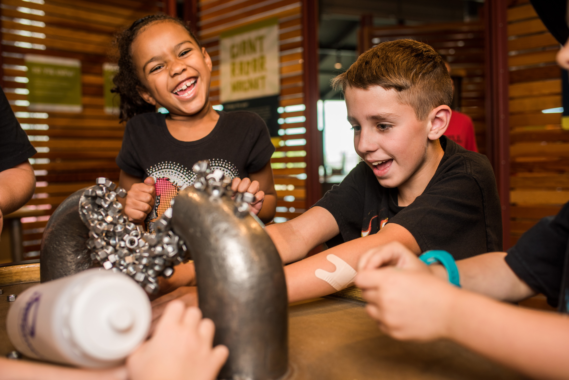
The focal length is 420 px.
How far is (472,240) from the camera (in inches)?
36.6

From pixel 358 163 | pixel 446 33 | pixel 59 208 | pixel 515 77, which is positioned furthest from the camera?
pixel 446 33

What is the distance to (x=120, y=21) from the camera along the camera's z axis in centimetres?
409

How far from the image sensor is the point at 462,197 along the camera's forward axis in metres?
0.92

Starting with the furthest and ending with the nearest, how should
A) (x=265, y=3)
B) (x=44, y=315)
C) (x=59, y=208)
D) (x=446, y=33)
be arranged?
(x=446, y=33), (x=265, y=3), (x=59, y=208), (x=44, y=315)

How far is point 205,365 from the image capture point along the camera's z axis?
41 centimetres

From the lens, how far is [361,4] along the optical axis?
268 inches

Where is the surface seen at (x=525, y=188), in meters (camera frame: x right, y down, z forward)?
(1.72, -0.01, 3.01)

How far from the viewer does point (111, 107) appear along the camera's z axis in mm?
4008

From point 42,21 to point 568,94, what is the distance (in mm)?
4208

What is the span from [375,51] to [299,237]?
53cm

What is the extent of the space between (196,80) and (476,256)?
42.1 inches

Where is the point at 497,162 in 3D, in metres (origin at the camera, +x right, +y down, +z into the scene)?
(1.57, -0.20, 3.08)

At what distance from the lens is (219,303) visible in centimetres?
45

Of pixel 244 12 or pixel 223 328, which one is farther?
pixel 244 12

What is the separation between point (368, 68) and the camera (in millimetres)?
1059

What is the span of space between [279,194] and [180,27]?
7.75 ft

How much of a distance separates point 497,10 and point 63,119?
368cm

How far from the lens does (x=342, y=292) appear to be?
2.54ft

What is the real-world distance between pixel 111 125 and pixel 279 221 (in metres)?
1.87

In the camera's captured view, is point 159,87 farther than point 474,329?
Yes

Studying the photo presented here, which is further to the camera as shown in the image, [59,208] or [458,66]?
[458,66]

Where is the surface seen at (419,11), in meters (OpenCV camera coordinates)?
(2.44, -3.23, 7.62)
